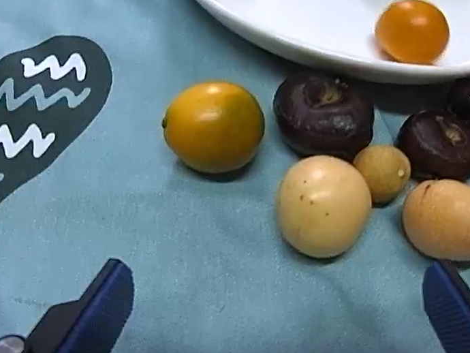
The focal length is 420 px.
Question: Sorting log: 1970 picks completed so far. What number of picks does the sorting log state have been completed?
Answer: 1970 picks

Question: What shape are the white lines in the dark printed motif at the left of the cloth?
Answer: Wavy or zigzag

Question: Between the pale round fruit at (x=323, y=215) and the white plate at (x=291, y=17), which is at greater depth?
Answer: white plate

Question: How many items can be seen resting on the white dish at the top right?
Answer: One item can be seen resting on the dish.

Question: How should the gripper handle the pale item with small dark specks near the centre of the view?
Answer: It should be grasped gently around its sides, with light pressure to avoid damaging it.

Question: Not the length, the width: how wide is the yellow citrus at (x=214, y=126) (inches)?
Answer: 1.6

